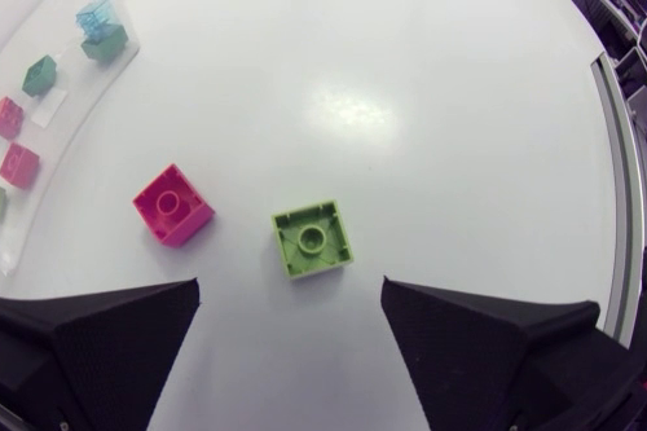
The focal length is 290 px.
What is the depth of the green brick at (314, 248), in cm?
14.1
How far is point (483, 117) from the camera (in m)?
0.17
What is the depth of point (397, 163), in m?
0.17
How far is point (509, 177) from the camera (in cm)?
16.2
